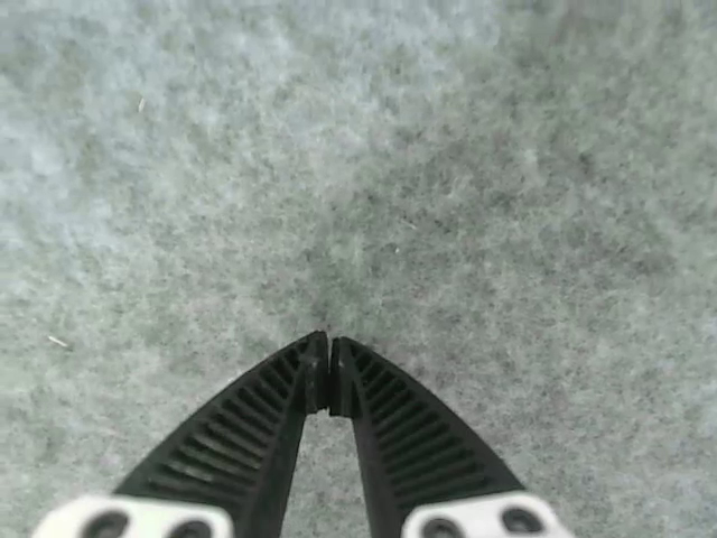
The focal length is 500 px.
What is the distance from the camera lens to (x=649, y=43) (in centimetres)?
11.1

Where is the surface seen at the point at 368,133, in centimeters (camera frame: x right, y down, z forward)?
(0.0, -3.1, 11.4)

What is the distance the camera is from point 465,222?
0.395 ft

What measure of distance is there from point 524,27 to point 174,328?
107 millimetres

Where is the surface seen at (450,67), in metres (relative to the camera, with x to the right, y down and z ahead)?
(0.018, -0.044, 0.111)

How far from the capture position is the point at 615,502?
0.144m

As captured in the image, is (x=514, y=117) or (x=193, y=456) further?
(x=514, y=117)

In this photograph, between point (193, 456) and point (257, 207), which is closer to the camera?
point (193, 456)

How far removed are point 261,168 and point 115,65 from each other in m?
0.037

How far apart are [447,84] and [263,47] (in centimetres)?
4.1

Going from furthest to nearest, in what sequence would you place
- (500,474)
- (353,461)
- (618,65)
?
(353,461), (618,65), (500,474)

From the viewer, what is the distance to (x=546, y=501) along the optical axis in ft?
0.467

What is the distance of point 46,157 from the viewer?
0.114 meters

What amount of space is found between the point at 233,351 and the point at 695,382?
0.398 feet

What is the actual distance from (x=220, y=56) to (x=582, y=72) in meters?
0.079

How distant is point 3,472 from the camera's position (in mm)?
135

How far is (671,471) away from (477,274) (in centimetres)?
8.2

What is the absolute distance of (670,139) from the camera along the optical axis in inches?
4.61

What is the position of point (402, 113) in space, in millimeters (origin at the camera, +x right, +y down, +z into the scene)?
(7, -35, 113)

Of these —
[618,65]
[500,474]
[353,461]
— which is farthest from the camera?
[353,461]

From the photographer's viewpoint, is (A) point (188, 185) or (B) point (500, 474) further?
(A) point (188, 185)

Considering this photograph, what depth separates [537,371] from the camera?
132mm

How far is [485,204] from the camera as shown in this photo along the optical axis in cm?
12.0
